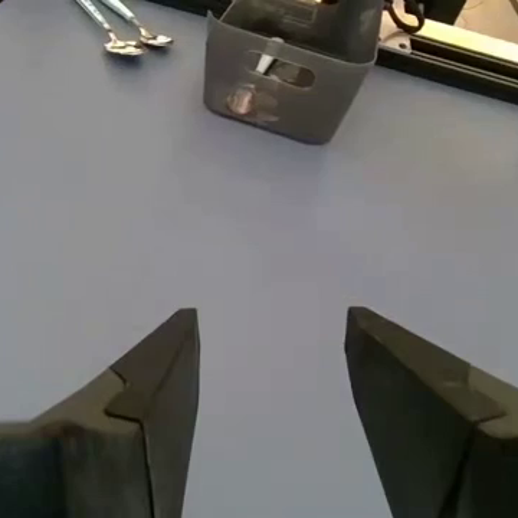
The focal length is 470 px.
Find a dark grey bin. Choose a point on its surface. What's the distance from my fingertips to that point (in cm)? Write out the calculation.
Where the fingertips would meet: at (269, 337), depth ≈ 10.9 cm
Dark grey bin: at (289, 87), depth ≈ 37.1 cm
Forward = object depth − fingertip depth = 37.1 − 10.9 = 26.2 cm
Right of the fingertips ≈ 4.2 cm
Down from the fingertips ≈ -15.3 cm
Total distance = √(forward² + right² + down²) = √(26.2² + 4.2² + (-15.3)²) = 30.6 cm
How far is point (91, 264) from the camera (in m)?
0.295
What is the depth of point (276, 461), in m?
0.239
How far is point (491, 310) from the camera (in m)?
0.328
